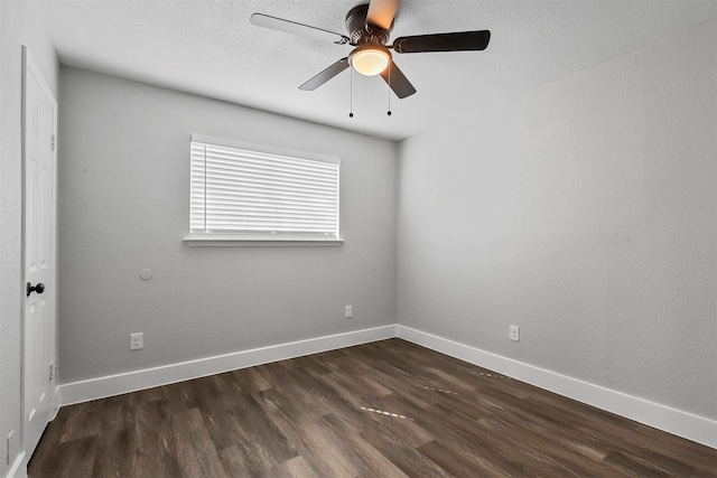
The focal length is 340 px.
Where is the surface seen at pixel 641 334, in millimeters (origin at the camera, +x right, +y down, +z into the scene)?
(1796, 604, 2152)

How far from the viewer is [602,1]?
1.76 metres

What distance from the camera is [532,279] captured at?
275 cm

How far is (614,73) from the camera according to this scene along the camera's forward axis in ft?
7.47

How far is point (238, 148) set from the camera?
3049 mm

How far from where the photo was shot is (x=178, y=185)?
278 centimetres

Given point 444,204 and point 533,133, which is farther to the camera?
point 444,204

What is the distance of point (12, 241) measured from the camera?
1473mm

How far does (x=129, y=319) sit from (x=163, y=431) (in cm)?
95

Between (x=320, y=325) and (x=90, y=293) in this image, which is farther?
(x=320, y=325)

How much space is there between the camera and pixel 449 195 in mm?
3467

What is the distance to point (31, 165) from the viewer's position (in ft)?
5.75

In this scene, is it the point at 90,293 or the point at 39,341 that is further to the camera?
the point at 90,293

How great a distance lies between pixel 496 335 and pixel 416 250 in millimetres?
1248

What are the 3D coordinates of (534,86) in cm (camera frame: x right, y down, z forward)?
(140, -120, 268)

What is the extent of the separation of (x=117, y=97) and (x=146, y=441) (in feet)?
7.76

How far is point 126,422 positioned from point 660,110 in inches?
151

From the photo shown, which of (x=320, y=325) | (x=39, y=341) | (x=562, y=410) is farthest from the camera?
(x=320, y=325)

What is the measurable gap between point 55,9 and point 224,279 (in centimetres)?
201

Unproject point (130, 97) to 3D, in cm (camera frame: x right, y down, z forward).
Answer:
(-174, -107, 258)

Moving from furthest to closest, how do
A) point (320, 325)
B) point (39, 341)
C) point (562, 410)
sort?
point (320, 325)
point (562, 410)
point (39, 341)

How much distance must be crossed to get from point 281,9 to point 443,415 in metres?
2.62

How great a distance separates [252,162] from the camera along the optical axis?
3133 mm
